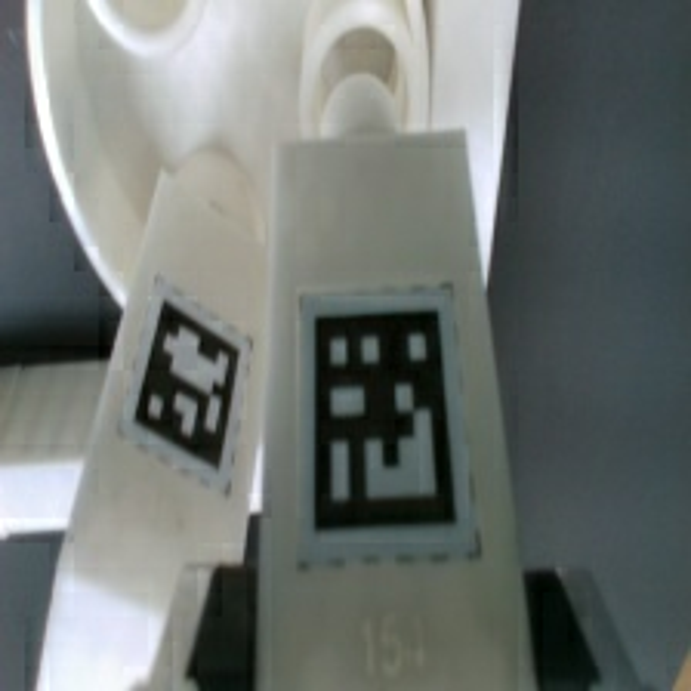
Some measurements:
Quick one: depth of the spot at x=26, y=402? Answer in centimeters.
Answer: Depth: 18.2cm.
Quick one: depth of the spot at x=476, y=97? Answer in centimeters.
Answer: Depth: 12.8cm.
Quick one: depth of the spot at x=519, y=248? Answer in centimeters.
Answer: Depth: 18.2cm.
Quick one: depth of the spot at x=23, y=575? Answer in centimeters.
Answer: Depth: 23.5cm.
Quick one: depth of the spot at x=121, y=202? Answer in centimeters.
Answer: Depth: 15.3cm.
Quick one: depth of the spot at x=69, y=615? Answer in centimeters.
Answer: Depth: 10.0cm.
